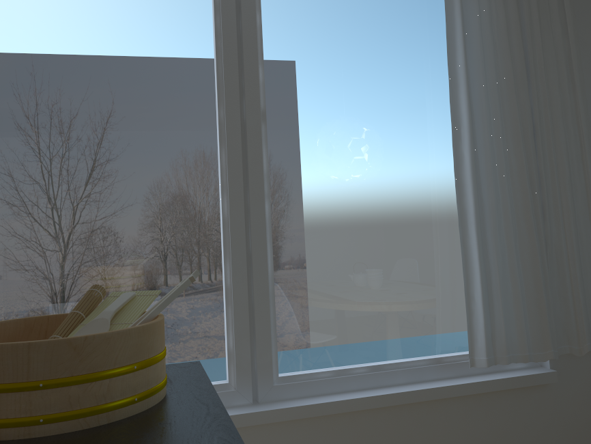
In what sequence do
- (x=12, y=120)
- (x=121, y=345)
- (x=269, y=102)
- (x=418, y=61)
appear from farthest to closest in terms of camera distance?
(x=418, y=61) → (x=269, y=102) → (x=12, y=120) → (x=121, y=345)

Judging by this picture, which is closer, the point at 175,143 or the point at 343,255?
the point at 175,143

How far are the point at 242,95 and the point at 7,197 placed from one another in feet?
3.36

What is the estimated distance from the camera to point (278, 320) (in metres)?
2.61

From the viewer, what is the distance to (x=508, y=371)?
282 cm

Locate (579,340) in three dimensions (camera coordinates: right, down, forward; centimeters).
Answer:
(128, 53, 275)

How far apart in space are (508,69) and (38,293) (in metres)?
2.23

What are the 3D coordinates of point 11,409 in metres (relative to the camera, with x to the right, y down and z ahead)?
(-0.41, 0.27, 0.92)

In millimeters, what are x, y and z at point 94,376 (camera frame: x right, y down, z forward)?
(-308, 234, 956)

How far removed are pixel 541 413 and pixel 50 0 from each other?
9.12 feet

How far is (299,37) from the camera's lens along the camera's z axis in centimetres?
267

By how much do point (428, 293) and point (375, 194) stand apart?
0.51 metres

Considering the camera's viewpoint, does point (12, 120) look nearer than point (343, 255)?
Yes

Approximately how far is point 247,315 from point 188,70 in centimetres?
106

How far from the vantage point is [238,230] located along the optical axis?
8.33 ft

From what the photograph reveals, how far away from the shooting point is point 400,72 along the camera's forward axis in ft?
9.15

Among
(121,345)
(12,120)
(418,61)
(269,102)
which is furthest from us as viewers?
(418,61)

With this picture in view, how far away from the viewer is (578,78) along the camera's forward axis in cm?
284

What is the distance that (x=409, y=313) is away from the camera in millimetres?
2759

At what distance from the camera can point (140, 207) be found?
2473 millimetres

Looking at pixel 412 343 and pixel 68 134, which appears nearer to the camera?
pixel 68 134

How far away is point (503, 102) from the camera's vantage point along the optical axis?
273 cm

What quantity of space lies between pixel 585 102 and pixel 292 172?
1.47 meters
